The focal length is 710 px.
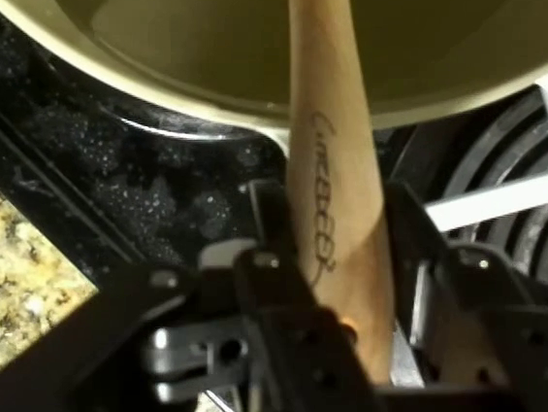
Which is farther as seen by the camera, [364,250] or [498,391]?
[364,250]

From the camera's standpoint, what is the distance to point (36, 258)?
0.34m

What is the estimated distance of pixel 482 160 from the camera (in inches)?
12.07

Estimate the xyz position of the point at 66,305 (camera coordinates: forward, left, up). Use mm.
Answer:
(349, 104, -50)

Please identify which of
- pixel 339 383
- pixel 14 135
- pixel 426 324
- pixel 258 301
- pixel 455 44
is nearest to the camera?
pixel 339 383

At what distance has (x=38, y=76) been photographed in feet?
0.94

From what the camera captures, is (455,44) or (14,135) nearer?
(455,44)

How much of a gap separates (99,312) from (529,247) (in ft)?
0.78

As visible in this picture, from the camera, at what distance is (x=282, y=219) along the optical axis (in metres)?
0.15

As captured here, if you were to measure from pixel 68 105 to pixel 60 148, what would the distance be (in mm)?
18

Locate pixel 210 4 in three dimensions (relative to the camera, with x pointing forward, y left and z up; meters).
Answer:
(0.256, 0.023, 0.074)

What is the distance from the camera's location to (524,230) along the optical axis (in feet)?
1.01

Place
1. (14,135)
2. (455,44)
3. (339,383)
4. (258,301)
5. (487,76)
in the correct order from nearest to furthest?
(339,383) < (258,301) < (487,76) < (455,44) < (14,135)

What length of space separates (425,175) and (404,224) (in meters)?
0.16

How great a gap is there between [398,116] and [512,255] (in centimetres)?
14.5

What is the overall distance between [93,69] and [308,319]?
0.10m

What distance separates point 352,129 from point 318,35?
0.02 m

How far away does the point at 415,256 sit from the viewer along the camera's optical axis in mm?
148

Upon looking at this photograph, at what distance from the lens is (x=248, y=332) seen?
104 millimetres

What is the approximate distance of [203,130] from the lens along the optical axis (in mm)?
300

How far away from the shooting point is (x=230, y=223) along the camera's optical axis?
0.30 m

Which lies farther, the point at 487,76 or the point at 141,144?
the point at 141,144

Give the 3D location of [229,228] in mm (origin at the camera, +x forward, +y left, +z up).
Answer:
(304, 19, -10)
